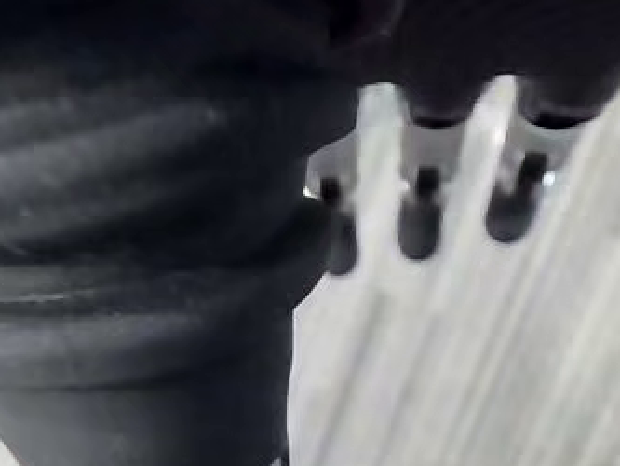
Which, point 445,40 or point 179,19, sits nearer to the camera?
point 179,19

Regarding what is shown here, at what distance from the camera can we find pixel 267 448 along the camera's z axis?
7.1cm

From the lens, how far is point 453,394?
0.555 m

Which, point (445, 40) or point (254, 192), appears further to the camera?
point (445, 40)

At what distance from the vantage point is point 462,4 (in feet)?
0.243

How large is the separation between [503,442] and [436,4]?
1.750 feet

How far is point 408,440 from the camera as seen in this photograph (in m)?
0.560

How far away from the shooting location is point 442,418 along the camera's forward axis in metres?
0.550

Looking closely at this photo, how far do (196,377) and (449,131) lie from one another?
0.332 ft

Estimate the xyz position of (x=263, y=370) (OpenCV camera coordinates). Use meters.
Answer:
(-0.005, 0.016, 0.066)

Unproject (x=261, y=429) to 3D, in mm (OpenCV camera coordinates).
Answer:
(-6, 25, 69)

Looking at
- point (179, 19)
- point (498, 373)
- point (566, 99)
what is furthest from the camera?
point (498, 373)

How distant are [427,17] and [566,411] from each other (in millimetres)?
523

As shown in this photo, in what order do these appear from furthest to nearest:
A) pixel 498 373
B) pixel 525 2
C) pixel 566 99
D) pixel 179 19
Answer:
1. pixel 498 373
2. pixel 566 99
3. pixel 525 2
4. pixel 179 19

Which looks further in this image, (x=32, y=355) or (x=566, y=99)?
(x=566, y=99)

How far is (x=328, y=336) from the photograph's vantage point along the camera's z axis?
62.4 centimetres

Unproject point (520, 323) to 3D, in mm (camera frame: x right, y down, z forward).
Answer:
(215, 90, 546)

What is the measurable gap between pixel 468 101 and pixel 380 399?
515 millimetres

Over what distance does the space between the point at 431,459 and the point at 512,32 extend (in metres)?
0.542

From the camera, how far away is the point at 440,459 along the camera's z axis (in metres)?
0.542

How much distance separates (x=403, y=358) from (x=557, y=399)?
0.536 ft

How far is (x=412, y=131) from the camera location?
144mm

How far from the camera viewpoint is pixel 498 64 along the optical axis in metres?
0.088
